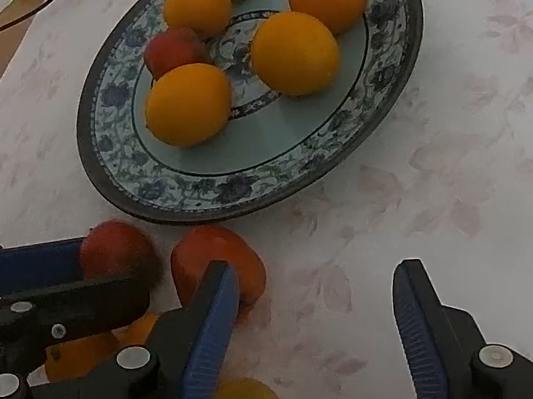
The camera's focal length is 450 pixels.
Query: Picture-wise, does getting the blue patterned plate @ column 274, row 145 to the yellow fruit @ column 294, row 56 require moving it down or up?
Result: up
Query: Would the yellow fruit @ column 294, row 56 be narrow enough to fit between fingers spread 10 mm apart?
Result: No
